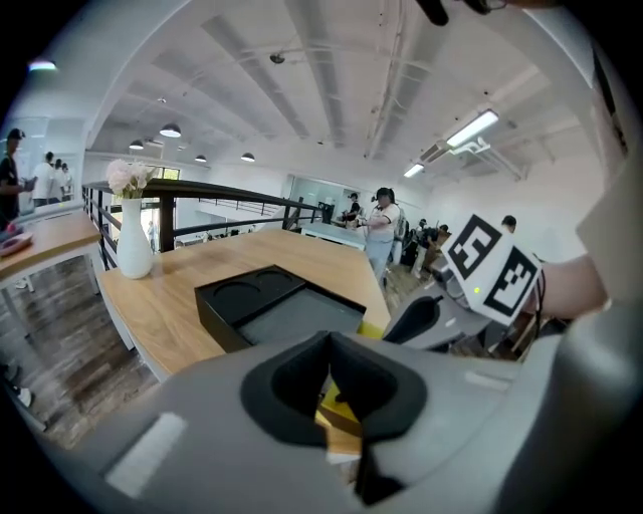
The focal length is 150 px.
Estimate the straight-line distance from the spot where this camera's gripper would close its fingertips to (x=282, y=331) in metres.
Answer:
0.14

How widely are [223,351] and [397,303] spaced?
93.49 inches

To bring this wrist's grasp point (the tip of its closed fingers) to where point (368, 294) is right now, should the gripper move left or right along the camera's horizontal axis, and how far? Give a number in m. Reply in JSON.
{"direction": "right", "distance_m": 0.154}

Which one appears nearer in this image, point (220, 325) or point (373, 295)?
point (220, 325)

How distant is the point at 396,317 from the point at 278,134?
271.55 inches

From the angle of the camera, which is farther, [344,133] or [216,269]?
[344,133]

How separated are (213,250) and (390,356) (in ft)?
2.28

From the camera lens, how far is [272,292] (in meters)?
0.27

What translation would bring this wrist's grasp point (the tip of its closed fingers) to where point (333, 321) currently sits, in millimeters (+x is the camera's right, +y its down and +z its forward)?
(9, 66, 148)

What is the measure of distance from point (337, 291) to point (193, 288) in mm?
421

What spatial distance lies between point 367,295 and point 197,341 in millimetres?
495

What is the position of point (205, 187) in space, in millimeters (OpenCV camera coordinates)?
(-618, -357, 635)

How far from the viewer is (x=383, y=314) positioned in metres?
0.42

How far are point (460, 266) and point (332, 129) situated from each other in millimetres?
5303

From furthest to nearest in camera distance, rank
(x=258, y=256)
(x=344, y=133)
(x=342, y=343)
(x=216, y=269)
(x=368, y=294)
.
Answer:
(x=344, y=133) → (x=258, y=256) → (x=368, y=294) → (x=216, y=269) → (x=342, y=343)

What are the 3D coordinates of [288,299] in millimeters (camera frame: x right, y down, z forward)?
(-69, 89, 290)

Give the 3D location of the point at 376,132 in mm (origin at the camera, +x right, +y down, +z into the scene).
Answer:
(1342, -3148, 3112)

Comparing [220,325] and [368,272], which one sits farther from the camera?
[368,272]

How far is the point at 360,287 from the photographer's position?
57.1 centimetres

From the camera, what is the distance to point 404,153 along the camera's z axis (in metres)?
3.90

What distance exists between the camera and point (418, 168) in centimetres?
351.6

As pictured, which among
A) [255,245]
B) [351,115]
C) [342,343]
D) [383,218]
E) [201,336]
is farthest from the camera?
[351,115]

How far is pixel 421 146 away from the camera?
318.0 centimetres

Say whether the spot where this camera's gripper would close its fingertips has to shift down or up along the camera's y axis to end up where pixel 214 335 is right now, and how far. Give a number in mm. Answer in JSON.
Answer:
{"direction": "down", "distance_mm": 83}

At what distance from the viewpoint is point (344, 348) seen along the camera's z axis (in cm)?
8.5

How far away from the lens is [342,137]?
423.5 centimetres

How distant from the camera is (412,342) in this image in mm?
145
